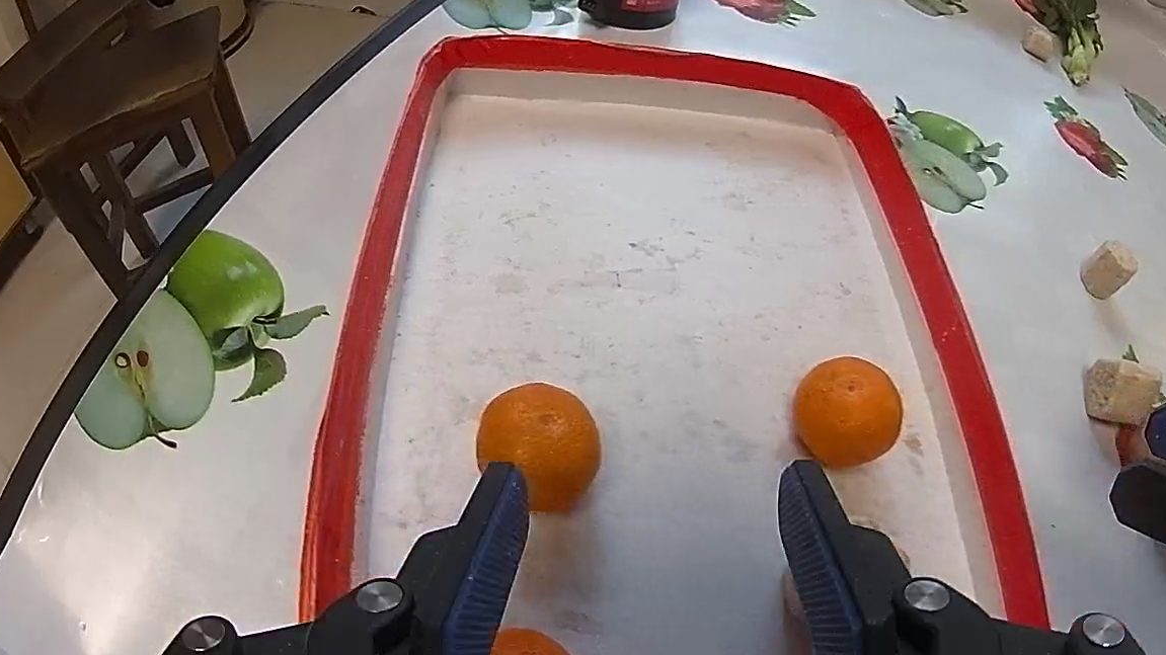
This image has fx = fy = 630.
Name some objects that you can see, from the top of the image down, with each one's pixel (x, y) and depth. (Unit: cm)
1. beige food cube: [1111, 265], 25.8 cm
2. beige food cube: [1120, 391], 21.3 cm
3. orange fruit: [847, 410], 17.9 cm
4. orange fruit: [543, 429], 15.9 cm

